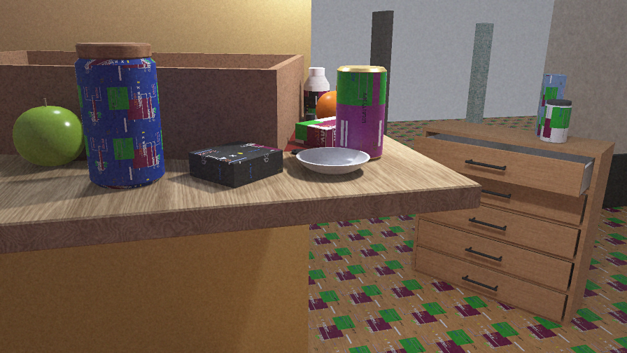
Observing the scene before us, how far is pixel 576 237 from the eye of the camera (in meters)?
1.66

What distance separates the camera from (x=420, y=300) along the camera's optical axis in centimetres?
192.3

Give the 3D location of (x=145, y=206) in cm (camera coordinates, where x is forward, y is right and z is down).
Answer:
(46.3, -16.5, 2.9)

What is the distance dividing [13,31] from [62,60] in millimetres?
187

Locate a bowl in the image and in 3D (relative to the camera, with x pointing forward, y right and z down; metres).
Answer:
(332,159), at (0.620, 0.025, -0.023)

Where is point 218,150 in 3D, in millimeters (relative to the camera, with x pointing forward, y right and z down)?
(563, -114, -31)

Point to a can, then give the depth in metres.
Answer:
[360, 108], 0.606 metres

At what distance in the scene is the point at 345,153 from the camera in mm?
622

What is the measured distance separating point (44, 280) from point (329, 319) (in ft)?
3.24

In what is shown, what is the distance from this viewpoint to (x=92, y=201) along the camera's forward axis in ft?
1.56

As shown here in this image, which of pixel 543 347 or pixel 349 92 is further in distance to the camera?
pixel 543 347

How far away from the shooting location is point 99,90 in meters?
0.47

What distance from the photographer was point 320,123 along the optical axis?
722 mm

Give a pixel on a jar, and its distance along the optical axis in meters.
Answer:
(120, 113), 0.483 meters

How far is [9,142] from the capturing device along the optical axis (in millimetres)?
639

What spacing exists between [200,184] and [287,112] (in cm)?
23.4

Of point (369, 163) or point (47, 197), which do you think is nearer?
point (47, 197)

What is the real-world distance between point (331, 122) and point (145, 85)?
1.022 ft

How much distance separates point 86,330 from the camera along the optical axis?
4.316 ft

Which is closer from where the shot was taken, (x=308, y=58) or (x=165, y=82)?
(x=165, y=82)

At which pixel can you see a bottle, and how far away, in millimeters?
(314, 90), 873 millimeters
